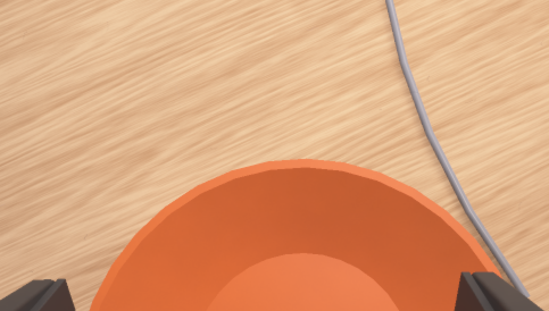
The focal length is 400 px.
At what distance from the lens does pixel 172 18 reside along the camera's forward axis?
6.95 inches

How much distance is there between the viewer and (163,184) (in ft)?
0.53

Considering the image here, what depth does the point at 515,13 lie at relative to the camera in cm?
16.8

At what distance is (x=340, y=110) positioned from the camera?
16.4cm

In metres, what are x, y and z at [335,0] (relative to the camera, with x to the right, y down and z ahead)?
(0.027, -0.064, 0.174)

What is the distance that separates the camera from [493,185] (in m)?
0.15

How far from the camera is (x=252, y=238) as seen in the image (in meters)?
0.15

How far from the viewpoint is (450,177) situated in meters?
0.15

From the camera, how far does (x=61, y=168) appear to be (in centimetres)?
16.6

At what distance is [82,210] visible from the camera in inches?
6.36
